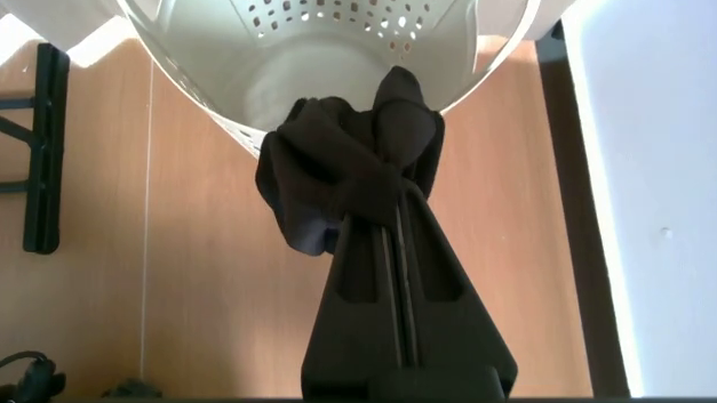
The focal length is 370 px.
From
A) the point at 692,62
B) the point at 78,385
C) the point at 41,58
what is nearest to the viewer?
the point at 692,62

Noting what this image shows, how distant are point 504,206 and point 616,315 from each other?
0.27 metres

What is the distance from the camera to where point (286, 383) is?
65.9 centimetres

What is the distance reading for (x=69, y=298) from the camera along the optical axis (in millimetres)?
662

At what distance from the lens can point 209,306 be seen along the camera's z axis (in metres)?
0.68

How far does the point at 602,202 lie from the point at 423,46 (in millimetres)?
423

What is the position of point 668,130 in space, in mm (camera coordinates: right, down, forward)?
(445, -102, 532)

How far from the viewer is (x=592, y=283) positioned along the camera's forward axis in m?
0.69

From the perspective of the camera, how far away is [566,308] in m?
0.72

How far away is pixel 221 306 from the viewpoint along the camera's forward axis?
26.70 inches

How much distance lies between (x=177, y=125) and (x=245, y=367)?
1.586ft

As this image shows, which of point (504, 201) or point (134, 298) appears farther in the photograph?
point (504, 201)

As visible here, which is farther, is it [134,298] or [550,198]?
[550,198]

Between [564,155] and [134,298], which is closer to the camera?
[134,298]

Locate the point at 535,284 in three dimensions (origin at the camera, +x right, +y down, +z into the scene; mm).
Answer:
(347, 163, 726)

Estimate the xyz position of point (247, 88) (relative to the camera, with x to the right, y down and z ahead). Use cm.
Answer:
(-21.7, -22.1, 72.8)

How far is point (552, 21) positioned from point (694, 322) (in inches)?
22.62

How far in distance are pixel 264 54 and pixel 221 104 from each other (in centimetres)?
17.5

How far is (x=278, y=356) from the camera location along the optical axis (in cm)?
66.7

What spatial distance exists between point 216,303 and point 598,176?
2.394 feet

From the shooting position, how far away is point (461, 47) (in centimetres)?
52.6

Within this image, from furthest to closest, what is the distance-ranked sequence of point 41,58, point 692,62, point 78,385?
point 41,58
point 78,385
point 692,62

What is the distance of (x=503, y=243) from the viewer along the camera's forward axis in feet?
2.42
